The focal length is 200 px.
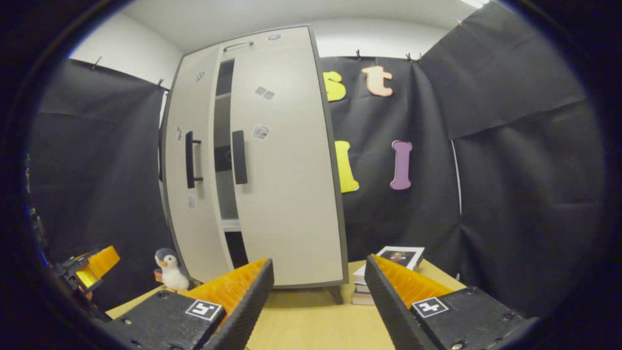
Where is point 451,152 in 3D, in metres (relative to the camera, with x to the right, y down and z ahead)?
(0.811, -0.161, 0.907)

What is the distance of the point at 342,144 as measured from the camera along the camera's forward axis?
3.227 ft

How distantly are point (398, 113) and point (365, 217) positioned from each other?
2.240 feet

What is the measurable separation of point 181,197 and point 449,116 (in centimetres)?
131.6

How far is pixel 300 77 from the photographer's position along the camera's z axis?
50.7cm

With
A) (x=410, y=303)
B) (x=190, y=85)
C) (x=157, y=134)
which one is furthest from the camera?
(x=157, y=134)

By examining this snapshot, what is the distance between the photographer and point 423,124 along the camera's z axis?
957mm

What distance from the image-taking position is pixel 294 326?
415mm

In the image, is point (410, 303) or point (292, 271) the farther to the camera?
point (292, 271)

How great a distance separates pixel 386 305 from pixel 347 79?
4.000ft

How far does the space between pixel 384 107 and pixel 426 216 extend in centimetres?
73.8

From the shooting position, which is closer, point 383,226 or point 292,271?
point 292,271

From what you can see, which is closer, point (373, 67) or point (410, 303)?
point (410, 303)

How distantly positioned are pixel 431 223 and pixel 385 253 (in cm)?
45.0

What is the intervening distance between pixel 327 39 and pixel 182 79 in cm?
117.3

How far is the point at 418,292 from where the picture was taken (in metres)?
0.077

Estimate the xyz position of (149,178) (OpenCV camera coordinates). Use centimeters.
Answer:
(-89.4, 1.0, 80.0)

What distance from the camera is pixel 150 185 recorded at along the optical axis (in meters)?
0.808

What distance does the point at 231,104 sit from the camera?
1.629 feet

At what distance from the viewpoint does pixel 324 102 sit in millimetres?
506

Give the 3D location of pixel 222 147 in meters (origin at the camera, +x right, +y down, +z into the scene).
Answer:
(-0.400, -0.142, 0.810)

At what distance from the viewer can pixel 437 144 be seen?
0.931 metres

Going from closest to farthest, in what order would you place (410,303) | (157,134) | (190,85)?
1. (410,303)
2. (190,85)
3. (157,134)
